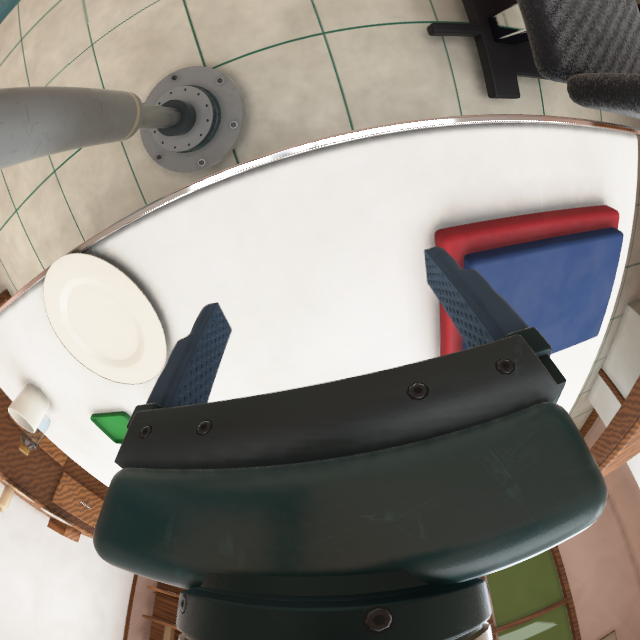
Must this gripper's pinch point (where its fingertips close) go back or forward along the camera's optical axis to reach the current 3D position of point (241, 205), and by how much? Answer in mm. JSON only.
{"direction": "forward", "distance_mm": 132}

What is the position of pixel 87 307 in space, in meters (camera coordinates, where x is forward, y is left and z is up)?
(0.342, 0.344, 0.018)

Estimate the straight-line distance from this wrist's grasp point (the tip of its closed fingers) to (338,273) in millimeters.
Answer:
185

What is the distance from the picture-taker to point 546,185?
10.22 inches

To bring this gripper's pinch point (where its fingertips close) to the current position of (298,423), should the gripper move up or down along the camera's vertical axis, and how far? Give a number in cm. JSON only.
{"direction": "down", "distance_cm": 3.7}

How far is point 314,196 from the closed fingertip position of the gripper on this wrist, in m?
0.170

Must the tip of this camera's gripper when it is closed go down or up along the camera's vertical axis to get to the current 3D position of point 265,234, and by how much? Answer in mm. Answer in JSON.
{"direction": "up", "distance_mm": 76}

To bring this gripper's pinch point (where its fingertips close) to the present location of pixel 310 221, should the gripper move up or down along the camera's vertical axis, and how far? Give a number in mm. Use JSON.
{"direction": "up", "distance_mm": 88}

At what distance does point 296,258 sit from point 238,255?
0.065 meters

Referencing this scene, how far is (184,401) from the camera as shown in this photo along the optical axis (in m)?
0.104

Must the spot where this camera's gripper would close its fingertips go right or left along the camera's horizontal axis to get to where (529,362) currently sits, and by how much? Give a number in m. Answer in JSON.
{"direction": "right", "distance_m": 0.046}

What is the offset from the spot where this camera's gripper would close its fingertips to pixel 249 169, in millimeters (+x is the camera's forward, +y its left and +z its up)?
(108, 70, 133)

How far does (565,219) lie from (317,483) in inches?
15.21

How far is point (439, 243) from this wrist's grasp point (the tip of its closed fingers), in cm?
19.6

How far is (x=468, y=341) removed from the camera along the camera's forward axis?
0.103m

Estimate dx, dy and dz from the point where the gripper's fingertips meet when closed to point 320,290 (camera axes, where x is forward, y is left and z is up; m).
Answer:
(0.192, 0.000, 0.019)

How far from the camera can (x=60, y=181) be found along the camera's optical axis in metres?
0.821

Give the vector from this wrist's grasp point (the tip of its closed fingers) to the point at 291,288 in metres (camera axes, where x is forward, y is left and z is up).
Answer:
(0.190, 0.034, 0.022)

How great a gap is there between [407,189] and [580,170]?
256 mm

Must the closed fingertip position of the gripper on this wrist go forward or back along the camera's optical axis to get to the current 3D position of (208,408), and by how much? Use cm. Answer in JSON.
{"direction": "back", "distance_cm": 8.2}
